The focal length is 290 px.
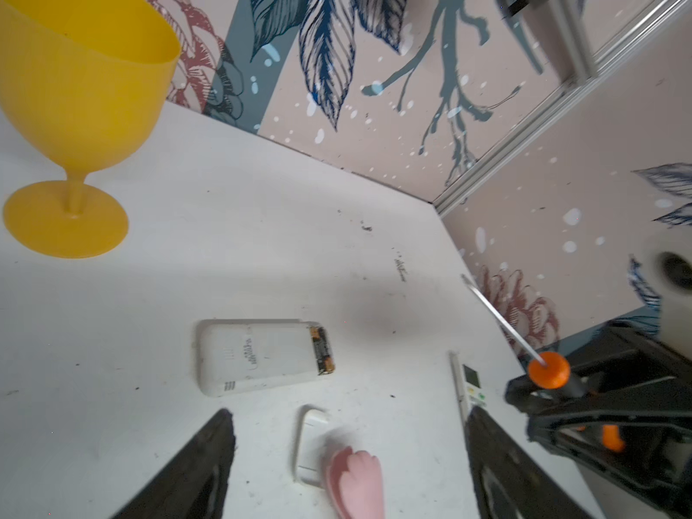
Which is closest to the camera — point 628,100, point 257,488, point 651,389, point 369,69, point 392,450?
point 651,389

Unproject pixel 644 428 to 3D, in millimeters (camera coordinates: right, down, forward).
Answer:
(160, 85, 156)

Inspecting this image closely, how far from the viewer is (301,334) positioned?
0.999ft

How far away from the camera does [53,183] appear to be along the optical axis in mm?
247

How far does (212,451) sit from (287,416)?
208 millimetres

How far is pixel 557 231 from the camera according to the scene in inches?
25.56

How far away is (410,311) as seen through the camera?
1.569 feet

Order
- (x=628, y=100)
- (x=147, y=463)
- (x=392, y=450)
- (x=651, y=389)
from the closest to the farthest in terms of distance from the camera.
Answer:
(x=651, y=389) → (x=147, y=463) → (x=392, y=450) → (x=628, y=100)

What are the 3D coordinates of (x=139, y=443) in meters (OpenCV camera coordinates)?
(-0.138, 0.115, 0.199)

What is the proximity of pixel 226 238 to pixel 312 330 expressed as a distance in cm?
13.7

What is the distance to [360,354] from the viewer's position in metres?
0.361

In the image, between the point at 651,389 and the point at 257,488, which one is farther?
the point at 257,488

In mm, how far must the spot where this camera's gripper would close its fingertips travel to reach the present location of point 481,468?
41

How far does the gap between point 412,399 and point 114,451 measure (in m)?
0.302

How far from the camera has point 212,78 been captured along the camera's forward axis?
420 millimetres

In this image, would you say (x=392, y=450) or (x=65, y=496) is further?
(x=392, y=450)

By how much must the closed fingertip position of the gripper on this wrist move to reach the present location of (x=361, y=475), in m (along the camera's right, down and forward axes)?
(0.013, 0.115, 0.146)

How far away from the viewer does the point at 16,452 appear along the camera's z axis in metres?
0.167

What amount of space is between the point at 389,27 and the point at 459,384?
1.725 feet

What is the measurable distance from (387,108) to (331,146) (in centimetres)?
12.9

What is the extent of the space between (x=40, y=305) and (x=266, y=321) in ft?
0.546

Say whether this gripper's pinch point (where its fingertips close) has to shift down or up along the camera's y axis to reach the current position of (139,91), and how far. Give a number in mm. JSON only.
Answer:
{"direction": "up", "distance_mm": 133}

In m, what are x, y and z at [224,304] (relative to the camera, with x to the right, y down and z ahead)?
(-0.119, 0.041, 0.287)

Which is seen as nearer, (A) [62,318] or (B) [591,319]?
(A) [62,318]

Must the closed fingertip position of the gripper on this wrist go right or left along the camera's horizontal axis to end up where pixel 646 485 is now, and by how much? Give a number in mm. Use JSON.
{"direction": "right", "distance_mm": 158}

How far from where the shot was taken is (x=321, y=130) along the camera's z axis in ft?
1.807

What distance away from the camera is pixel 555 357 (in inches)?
6.47
